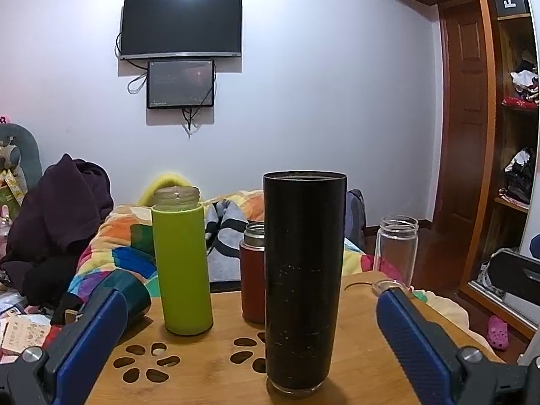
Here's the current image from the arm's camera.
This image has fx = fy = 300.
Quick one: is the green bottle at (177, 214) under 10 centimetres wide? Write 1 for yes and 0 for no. 1
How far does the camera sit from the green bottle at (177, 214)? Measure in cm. around 31.7 centimetres
